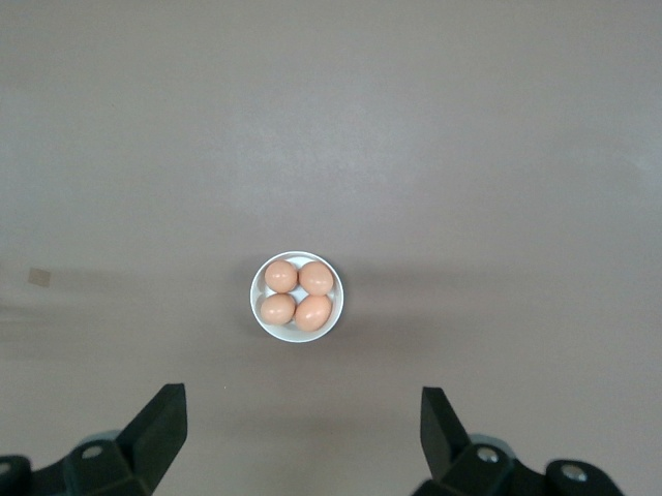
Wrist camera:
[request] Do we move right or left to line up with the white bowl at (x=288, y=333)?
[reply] Looks like left.
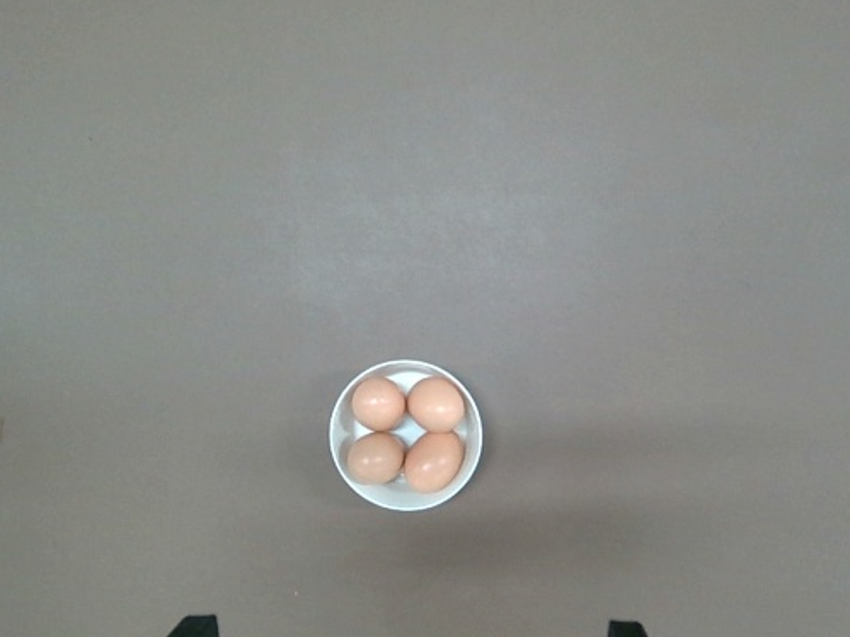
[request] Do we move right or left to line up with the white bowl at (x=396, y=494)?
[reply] Looks like left.
